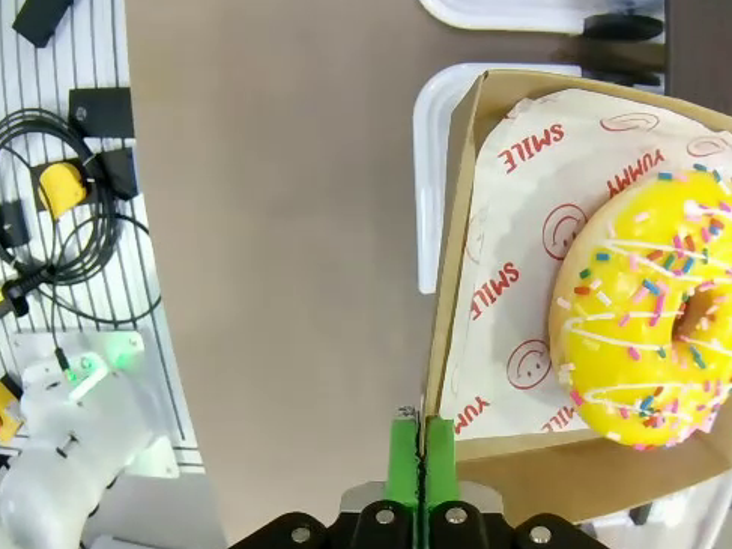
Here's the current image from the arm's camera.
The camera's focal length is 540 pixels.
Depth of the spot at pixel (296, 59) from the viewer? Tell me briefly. Close to 41.3 centimeters.
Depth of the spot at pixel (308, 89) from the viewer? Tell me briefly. Close to 42.0 centimeters.
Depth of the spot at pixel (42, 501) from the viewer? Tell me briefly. Close to 46.9 centimeters.
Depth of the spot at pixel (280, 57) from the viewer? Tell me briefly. Close to 41.3 centimeters.
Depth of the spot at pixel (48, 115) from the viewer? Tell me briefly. Close to 55.7 centimeters.
